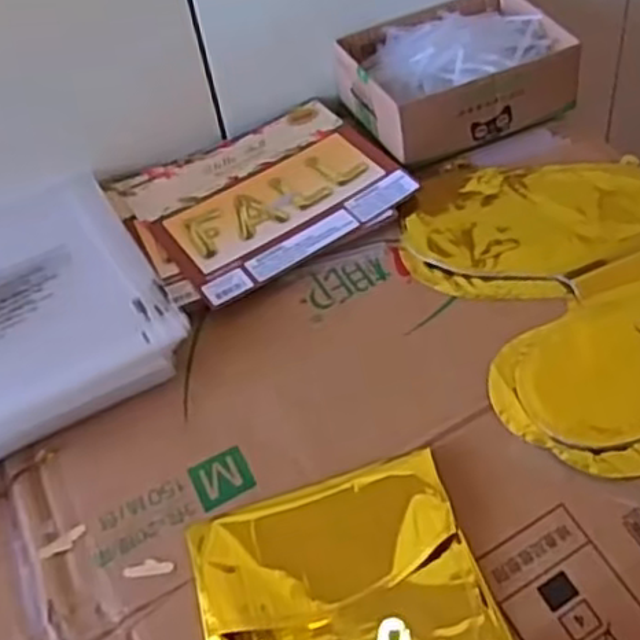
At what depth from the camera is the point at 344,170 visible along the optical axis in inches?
27.23

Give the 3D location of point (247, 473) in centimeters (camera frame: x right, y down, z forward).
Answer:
(-4.2, 9.1, 54.3)

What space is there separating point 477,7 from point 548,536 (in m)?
0.496

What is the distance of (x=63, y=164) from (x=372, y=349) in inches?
11.69

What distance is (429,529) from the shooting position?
49.3cm

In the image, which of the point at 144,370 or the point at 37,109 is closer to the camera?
the point at 144,370

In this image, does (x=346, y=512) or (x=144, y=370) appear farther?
(x=144, y=370)

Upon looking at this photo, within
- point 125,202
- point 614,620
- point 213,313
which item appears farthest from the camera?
point 125,202

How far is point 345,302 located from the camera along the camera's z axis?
0.619 m

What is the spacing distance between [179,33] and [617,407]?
45.9 centimetres

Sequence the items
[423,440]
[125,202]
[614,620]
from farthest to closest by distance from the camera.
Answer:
1. [125,202]
2. [423,440]
3. [614,620]

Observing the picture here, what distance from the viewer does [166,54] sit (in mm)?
702

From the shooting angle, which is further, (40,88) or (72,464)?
(40,88)

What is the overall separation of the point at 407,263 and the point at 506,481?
0.191 m

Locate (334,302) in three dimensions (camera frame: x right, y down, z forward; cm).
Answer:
(1.2, -1.4, 62.1)

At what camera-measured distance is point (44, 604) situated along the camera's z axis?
0.511 m

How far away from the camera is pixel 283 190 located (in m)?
0.687

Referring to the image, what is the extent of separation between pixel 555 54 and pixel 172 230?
349 millimetres

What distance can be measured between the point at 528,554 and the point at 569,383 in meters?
0.117

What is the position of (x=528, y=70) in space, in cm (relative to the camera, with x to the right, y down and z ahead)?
(17.3, -20.7, 66.5)

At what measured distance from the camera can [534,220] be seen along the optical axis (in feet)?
2.098

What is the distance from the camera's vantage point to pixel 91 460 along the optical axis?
1.853 ft

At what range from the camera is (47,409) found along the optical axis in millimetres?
570
